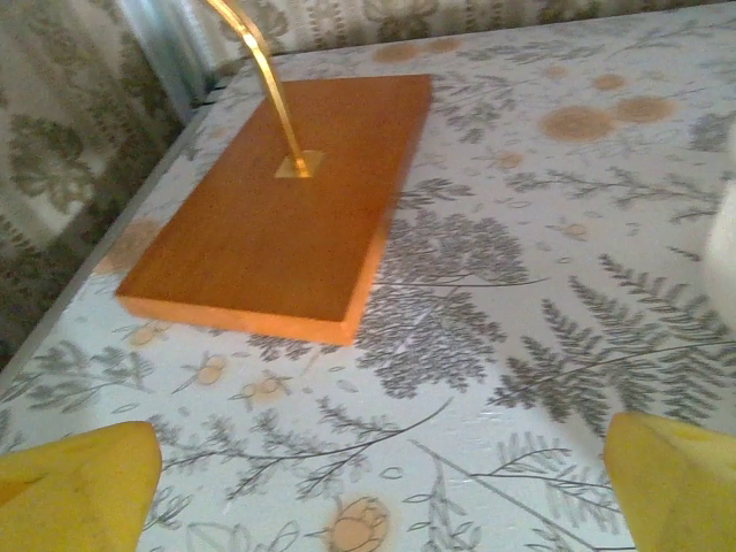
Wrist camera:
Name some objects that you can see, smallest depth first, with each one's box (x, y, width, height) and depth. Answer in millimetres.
- wooden board with brass rod: [116, 0, 315, 345], 221 mm
- patterned curtain: [0, 0, 179, 368], 349 mm

